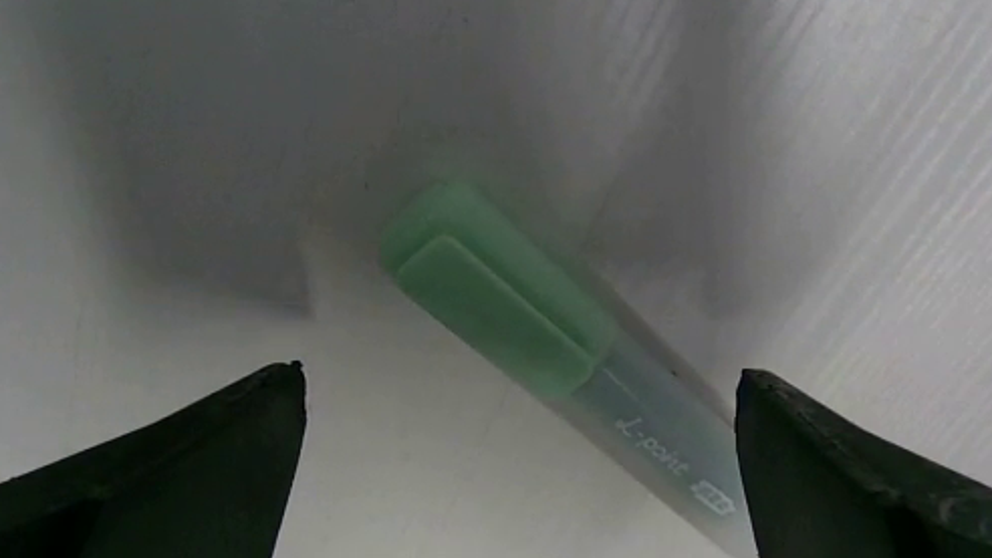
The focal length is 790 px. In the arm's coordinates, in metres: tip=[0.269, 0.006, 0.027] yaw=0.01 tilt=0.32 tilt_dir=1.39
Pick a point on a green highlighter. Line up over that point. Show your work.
Green highlighter: pixel (452, 252)
Spot straight below the gripper: (514, 378)
Offset right in the picture ≈ -0.010 m
Offset up in the picture ≈ 0.027 m
Picture right, in the arm's axes = (cos(yaw), sin(yaw)) = (cos(0.01), sin(0.01)) = (1.000, 0.010)
Picture up, in the arm's axes = (-sin(yaw), cos(yaw)) = (-0.010, 1.000)
Move = offset right × picture right + offset up × picture up = -0.010 × (1.000, 0.010) + 0.027 × (-0.010, 1.000) = (-0.010, 0.027) m
New position = tip + move = (0.269, 0.006) + (-0.010, 0.027) = (0.259, 0.033) m
Distance to move = √((-0.010)² + 0.027²) = 0.029 m
Lined up to begin with (within 0.02 m)? 0.029 ≥ 0.02, so no
